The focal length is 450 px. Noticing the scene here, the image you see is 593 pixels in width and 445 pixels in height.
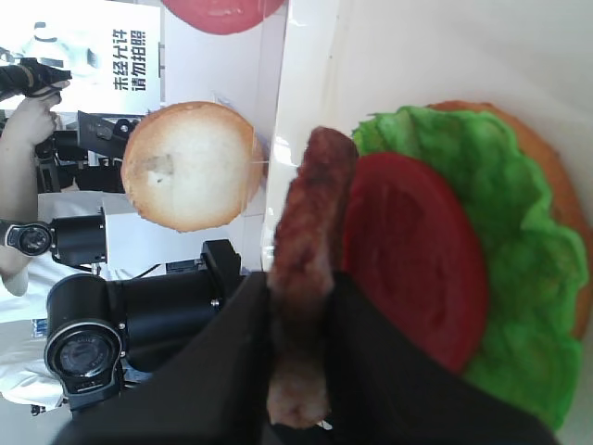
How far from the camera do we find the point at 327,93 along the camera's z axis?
24.7 cm

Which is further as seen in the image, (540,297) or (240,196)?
(240,196)

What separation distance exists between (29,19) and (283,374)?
117.61 inches

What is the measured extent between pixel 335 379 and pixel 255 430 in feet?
0.07

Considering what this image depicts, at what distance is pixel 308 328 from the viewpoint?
107mm

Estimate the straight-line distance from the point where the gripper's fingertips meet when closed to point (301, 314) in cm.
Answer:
1.7

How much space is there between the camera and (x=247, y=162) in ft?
1.07

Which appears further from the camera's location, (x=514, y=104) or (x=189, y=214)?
(x=189, y=214)

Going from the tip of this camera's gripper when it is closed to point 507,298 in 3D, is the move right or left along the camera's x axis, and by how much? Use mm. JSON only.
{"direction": "right", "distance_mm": 57}

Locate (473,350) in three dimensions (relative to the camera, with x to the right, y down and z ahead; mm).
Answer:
(51, 41, 132)

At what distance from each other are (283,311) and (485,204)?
0.223 feet

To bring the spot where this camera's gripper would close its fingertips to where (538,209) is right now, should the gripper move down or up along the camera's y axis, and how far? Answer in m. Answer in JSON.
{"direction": "up", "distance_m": 0.025}

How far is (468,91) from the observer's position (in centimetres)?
15.9

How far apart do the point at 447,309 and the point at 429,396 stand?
0.246ft

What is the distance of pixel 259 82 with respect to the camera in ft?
0.88

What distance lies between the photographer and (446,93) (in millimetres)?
168

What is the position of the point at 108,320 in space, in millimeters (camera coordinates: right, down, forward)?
(-174, 103, 417)

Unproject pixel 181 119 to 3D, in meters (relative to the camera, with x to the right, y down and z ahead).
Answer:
(-0.076, -0.057, 0.294)

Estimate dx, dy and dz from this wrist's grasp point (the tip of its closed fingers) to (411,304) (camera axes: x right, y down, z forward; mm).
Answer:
(37, 7, 26)

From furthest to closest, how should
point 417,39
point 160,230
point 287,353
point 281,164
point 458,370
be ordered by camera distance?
1. point 160,230
2. point 281,164
3. point 417,39
4. point 458,370
5. point 287,353

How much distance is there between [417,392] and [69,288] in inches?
18.00

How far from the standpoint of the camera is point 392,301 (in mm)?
159

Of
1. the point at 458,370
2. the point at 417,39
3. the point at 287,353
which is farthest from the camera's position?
the point at 417,39

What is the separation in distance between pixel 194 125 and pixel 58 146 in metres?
1.35

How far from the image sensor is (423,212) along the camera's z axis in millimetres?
140

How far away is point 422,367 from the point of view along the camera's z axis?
2.89 inches
